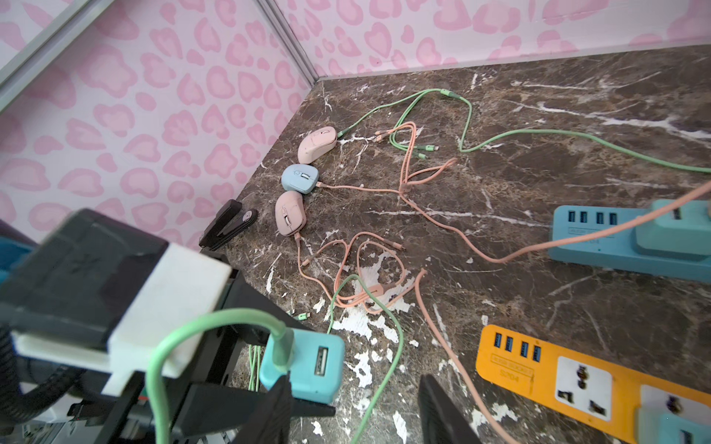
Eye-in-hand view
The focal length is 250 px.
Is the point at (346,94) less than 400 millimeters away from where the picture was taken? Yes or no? no
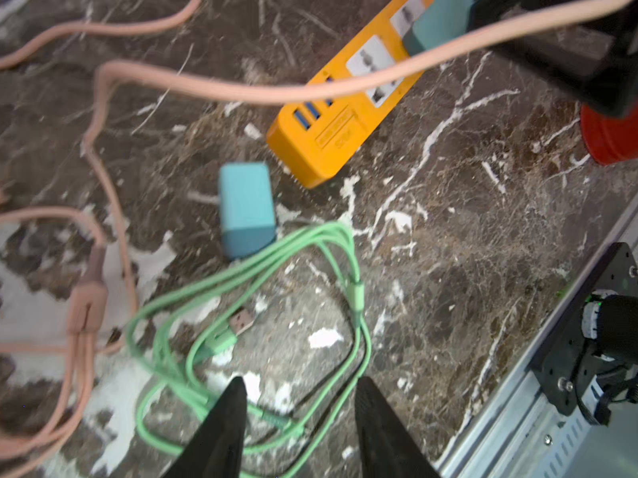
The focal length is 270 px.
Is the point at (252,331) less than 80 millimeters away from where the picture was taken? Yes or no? no
